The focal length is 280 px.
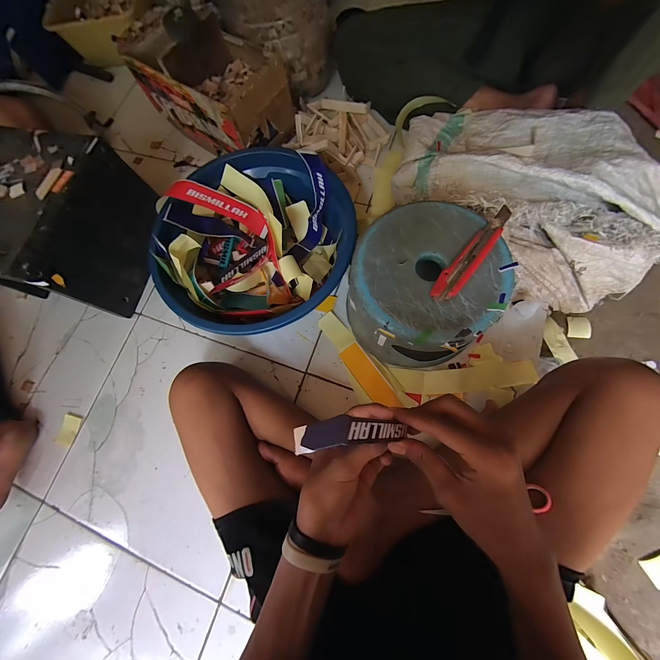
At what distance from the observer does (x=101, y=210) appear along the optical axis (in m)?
0.51

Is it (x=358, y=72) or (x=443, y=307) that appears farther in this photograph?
(x=358, y=72)

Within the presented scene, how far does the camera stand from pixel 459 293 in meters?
0.40

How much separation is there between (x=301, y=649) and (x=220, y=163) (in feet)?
2.27

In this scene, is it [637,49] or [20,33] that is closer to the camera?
[637,49]

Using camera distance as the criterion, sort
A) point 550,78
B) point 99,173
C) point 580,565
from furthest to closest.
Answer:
1. point 550,78
2. point 99,173
3. point 580,565

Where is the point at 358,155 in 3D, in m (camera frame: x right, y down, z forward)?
(0.066, -0.399, 0.647)

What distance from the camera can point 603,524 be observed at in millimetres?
333

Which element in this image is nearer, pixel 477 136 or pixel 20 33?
pixel 477 136

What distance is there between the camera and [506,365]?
513 millimetres

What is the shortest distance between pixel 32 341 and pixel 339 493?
0.80 meters

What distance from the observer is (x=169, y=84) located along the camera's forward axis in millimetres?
581

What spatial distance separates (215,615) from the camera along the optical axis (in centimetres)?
47.0

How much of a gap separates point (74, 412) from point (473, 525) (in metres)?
0.74

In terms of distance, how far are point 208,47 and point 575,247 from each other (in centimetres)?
80.6

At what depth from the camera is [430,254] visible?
16.73 inches

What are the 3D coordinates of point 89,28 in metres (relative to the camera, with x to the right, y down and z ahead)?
(-0.647, -0.811, 0.765)

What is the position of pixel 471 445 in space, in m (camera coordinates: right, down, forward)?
(0.111, 0.090, 0.222)

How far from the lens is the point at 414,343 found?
400 mm

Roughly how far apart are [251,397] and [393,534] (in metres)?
0.28

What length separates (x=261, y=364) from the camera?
1.852 feet

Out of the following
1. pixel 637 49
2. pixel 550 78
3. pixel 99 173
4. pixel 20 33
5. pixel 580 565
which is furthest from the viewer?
pixel 20 33

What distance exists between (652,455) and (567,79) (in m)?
0.68
